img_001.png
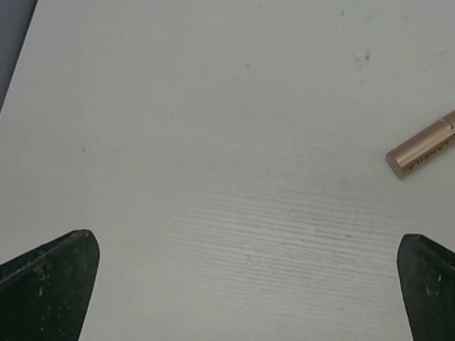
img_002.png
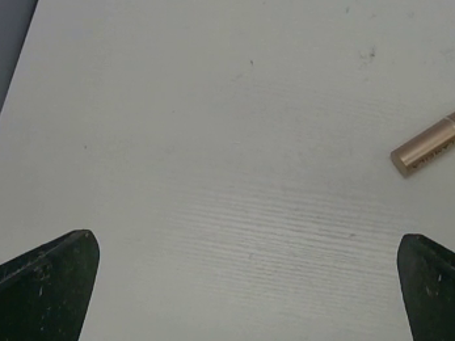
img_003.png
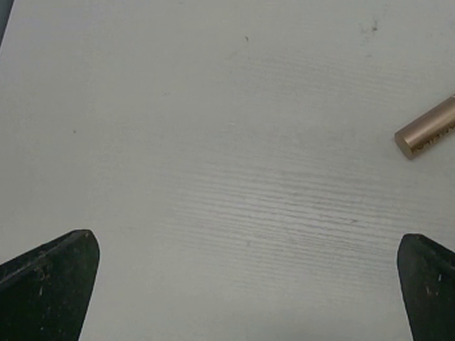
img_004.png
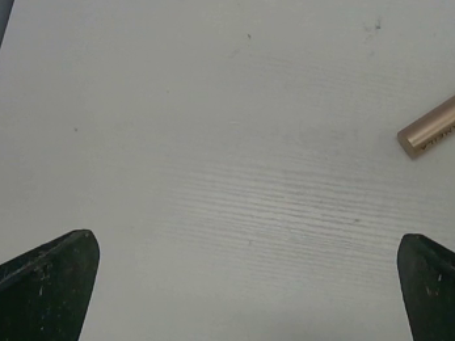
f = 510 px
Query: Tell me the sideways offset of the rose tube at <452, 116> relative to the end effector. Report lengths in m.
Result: 0.130m right
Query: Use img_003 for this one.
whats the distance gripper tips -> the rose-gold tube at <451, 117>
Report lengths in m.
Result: 0.243m
